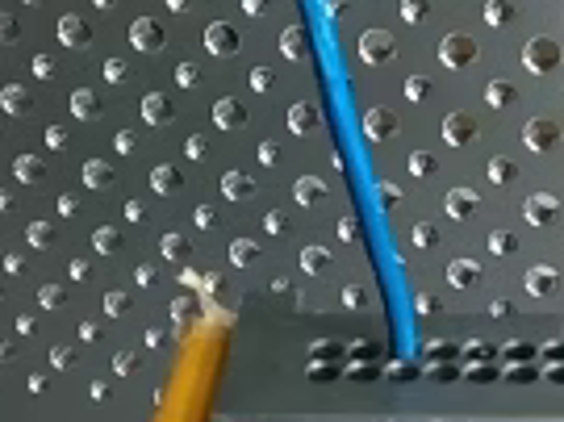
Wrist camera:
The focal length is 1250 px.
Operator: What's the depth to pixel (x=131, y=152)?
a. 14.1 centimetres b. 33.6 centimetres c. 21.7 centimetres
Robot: b
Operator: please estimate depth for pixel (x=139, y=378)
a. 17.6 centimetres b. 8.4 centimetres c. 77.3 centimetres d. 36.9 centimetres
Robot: d
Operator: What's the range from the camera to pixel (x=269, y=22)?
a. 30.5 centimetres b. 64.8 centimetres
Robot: a
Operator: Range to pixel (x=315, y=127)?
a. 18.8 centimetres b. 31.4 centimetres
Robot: b
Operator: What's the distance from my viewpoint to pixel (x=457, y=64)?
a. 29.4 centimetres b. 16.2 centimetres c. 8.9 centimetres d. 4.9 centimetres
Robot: a
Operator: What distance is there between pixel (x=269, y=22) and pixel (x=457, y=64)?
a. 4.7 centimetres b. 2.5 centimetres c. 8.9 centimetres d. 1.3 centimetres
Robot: a
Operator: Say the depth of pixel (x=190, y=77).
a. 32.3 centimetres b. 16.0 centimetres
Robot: a
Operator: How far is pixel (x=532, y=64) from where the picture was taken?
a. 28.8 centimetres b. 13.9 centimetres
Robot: a
